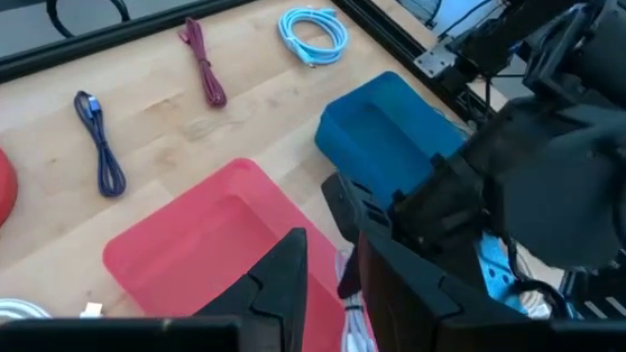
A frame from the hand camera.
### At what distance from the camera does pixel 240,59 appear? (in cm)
58.2

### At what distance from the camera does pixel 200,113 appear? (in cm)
50.2

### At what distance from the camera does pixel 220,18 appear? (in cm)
61.1

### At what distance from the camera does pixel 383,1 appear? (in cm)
83.3

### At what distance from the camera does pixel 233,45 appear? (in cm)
59.3

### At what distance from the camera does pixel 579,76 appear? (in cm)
21.6

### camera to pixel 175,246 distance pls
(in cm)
40.1

